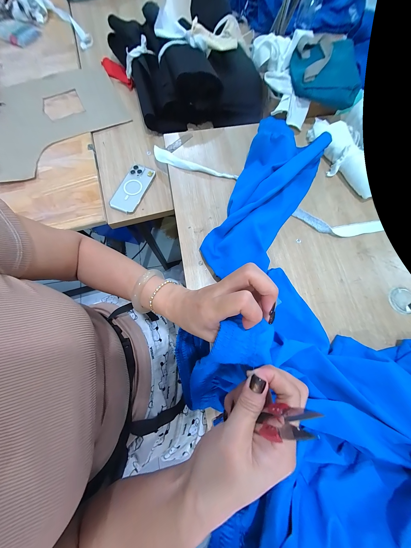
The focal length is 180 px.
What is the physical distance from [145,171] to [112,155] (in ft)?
0.472

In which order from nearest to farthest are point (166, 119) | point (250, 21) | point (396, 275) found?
point (396, 275)
point (166, 119)
point (250, 21)

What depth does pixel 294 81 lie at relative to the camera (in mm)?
502

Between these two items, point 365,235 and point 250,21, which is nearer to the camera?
point 365,235

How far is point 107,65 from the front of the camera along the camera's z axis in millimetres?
668

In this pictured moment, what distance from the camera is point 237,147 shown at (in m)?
0.539

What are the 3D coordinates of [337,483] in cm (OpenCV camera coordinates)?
(18.3, 29.0, 25.1)

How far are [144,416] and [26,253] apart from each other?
12.20 inches

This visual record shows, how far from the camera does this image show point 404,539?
8.60 inches

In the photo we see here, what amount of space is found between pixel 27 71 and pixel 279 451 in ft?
4.063

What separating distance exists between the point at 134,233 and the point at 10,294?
1.135m

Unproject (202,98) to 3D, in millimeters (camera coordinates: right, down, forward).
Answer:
(-9, -506, 522)

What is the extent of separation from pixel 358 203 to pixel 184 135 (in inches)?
21.23

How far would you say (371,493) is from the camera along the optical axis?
0.251m

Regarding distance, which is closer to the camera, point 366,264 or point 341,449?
point 341,449

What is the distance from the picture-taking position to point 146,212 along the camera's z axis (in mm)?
522

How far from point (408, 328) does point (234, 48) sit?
897 millimetres

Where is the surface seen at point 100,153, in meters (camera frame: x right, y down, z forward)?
(-0.337, -0.385, 0.579)

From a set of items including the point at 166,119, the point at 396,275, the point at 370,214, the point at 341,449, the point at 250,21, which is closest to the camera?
the point at 341,449

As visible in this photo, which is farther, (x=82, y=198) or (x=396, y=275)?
(x=82, y=198)

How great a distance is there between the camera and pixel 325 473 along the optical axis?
259 millimetres

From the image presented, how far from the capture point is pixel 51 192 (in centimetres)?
51.8

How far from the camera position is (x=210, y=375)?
0.343 m
